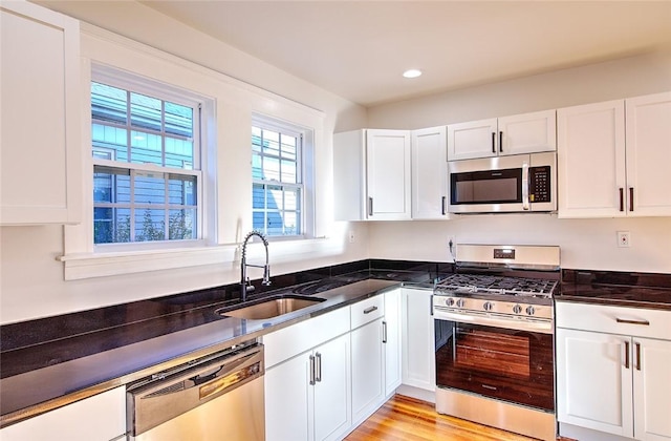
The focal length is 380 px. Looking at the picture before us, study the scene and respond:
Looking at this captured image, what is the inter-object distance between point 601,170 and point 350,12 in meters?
1.84

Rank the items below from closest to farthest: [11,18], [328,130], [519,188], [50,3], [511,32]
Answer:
[11,18], [50,3], [511,32], [519,188], [328,130]

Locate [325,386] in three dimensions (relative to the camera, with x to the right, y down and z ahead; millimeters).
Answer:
(-56, 940, 2174)

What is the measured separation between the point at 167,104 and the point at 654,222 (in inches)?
124

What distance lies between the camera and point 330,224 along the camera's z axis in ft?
10.6

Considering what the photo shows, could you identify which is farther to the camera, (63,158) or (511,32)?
(511,32)

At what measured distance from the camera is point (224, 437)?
5.19ft

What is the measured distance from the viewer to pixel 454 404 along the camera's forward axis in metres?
2.70

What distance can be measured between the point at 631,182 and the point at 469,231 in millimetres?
1146

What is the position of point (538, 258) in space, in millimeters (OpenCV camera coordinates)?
(1526, 288, 2891)

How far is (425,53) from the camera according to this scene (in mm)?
2488

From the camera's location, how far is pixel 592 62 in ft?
8.80

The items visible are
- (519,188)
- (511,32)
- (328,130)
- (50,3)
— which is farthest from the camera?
(328,130)

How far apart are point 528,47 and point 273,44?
1.61m

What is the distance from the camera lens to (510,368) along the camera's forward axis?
2.50m

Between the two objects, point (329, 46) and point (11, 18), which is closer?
point (11, 18)

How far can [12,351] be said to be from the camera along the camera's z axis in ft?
4.73

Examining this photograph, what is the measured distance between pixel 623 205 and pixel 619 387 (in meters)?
1.09

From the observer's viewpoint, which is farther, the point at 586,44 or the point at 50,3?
the point at 586,44

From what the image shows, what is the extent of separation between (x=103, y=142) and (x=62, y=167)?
0.58 meters

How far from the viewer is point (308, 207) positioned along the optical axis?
3.09 m

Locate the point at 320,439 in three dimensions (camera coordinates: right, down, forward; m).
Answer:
(-0.08, 1.20, 2.12)

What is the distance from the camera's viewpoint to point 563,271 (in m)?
2.83
